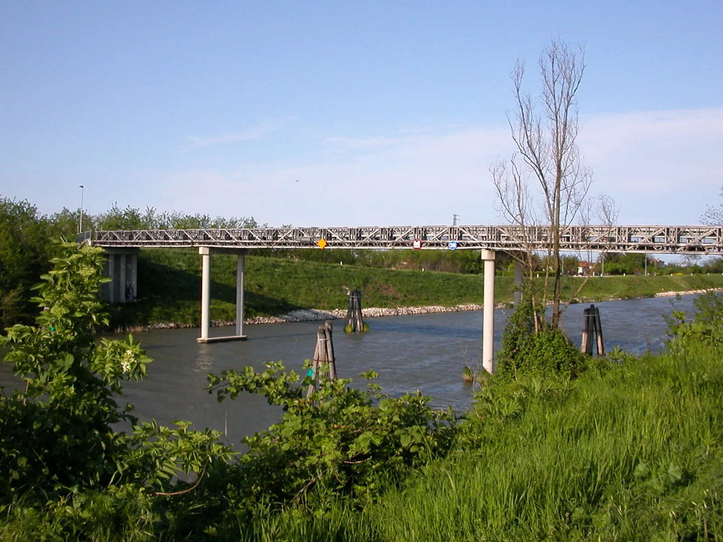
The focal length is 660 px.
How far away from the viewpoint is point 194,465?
519 centimetres

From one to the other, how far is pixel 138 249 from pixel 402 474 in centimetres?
3656

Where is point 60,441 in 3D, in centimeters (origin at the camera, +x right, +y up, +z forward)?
(-217, -122, 472)

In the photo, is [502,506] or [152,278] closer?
[502,506]

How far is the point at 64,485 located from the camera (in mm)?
4809

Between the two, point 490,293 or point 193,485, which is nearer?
point 193,485

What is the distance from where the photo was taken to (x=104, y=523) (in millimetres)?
3926

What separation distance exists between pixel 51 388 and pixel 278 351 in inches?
901

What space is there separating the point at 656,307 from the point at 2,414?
53959 mm

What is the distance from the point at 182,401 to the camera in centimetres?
1725

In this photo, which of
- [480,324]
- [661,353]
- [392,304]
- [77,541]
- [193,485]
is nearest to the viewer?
[77,541]

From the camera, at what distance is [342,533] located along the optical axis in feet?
13.9

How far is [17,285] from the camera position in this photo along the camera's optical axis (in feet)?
95.9

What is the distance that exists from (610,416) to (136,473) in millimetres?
4210

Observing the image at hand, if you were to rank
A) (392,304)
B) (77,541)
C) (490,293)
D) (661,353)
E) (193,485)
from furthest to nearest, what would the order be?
(392,304)
(490,293)
(661,353)
(193,485)
(77,541)

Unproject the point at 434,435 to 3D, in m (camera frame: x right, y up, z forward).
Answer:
(0.66, -1.48, 5.90)

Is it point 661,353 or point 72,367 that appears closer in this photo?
point 72,367

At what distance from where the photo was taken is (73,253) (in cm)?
513

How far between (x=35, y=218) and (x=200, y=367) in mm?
18786

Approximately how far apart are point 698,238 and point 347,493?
18127 millimetres

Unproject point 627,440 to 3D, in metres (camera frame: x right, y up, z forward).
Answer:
(2.10, -1.34, 5.18)

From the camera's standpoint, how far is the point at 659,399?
21.6 feet

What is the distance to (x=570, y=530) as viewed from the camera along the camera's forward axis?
3.72 m
